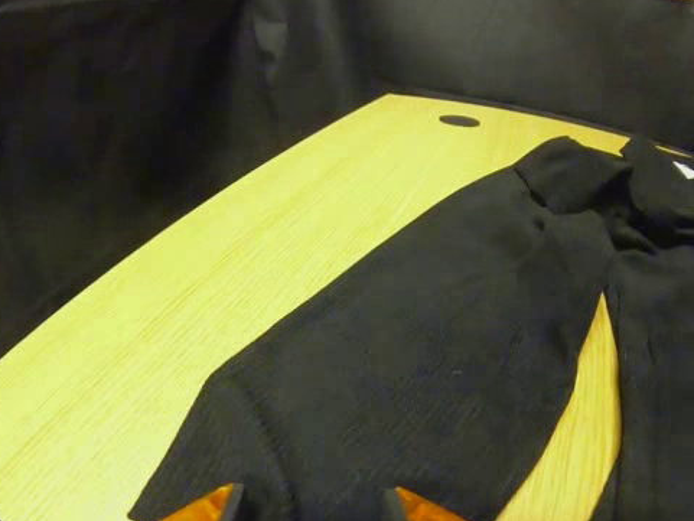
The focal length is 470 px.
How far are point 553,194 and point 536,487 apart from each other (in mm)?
224

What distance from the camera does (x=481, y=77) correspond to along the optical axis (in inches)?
29.85

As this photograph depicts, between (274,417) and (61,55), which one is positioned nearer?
(274,417)

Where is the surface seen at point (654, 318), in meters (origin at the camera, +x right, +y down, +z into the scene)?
(0.155, 0.028, 0.192)

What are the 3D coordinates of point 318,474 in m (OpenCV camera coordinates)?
(-0.009, 0.077, 0.132)

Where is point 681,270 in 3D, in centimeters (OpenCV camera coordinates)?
(19.8, 0.0, 21.9)

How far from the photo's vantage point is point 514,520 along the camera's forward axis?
11.8 centimetres

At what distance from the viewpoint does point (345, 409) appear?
0.509 feet

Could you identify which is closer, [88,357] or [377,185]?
[88,357]

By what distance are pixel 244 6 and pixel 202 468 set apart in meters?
0.815

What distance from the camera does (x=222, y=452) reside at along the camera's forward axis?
13.6cm

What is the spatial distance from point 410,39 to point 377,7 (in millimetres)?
97

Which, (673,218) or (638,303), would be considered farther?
(673,218)

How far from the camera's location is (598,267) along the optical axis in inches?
9.15

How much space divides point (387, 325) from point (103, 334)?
0.431 feet

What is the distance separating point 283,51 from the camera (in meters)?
0.787

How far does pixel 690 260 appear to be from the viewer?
8.97 inches

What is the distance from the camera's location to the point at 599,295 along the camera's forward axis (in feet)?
0.707

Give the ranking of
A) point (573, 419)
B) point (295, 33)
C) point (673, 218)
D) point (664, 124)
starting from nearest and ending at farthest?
point (573, 419), point (673, 218), point (664, 124), point (295, 33)

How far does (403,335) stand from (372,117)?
405 millimetres

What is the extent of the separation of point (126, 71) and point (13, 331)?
0.373 m

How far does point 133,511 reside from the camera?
0.114 metres

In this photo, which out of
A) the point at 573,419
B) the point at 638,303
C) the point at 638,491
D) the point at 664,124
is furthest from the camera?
the point at 664,124
